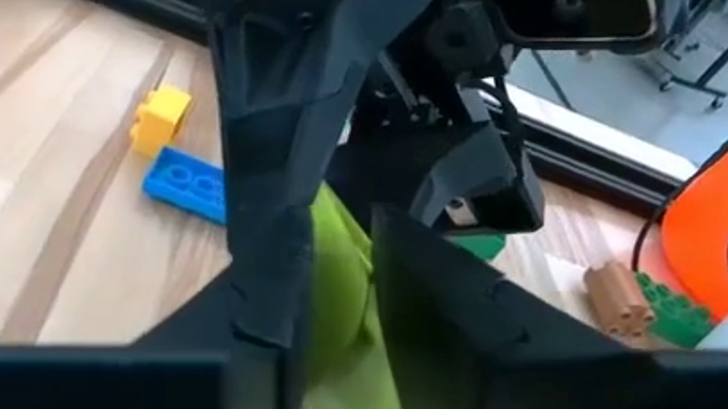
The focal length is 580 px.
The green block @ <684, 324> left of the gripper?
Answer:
no
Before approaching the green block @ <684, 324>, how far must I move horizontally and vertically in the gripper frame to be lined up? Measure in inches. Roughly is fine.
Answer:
11 inches right; 8 inches down
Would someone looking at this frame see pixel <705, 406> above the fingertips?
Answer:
no
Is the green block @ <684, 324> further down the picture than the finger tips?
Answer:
yes
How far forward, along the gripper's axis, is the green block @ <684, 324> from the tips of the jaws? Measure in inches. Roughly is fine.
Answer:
~9 inches
